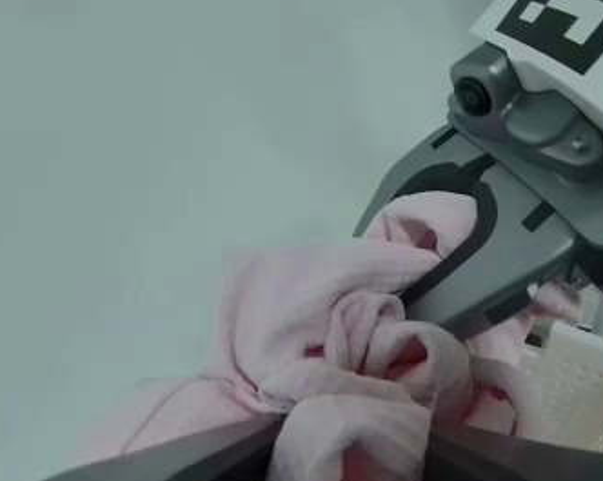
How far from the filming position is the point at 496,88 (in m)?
0.088

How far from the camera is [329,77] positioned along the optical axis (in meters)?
0.427

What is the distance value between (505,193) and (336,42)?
0.465 meters

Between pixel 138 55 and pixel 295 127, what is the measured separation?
226 millimetres

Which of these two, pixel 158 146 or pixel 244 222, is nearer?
pixel 158 146

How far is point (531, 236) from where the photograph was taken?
7.8 cm

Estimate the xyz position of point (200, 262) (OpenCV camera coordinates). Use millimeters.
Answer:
(-129, 26, 345)

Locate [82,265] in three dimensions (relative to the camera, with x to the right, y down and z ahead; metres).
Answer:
(-0.244, 0.021, 0.269)

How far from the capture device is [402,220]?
129 millimetres

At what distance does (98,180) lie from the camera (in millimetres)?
274

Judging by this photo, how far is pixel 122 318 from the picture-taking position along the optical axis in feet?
0.965

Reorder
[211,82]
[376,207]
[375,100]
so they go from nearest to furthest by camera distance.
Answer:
[376,207] → [211,82] → [375,100]

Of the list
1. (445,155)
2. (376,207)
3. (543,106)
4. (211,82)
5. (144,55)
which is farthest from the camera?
(211,82)

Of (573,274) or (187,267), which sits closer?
(573,274)

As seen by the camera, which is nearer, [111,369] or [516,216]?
[516,216]

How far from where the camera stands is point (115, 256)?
288mm

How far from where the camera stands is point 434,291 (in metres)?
0.101

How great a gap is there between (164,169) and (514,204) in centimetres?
33.8

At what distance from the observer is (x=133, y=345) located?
0.301 metres

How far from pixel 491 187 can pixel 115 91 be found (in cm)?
36.6

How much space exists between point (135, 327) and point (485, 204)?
366mm

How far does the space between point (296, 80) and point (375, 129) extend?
179 mm

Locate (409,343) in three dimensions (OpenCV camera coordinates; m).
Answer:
(0.043, 0.042, 0.100)
